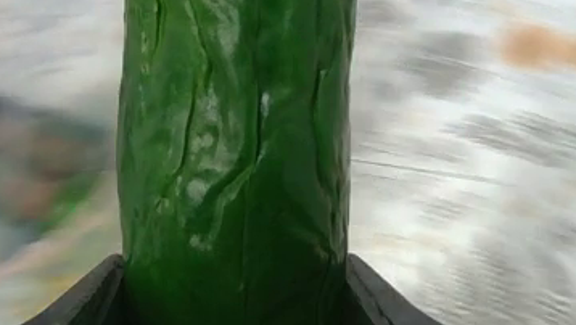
From the viewpoint of this shot, is the surface at column 451, row 283 under 100 cm away? Yes or no?
yes
Does the surface at column 255, row 119 or the surface at column 73, row 52 sit farther from the camera?
surface at column 73, row 52
How far back from the lens is the surface at column 177, row 248 in centimetres? Leave out the unit.
10.5
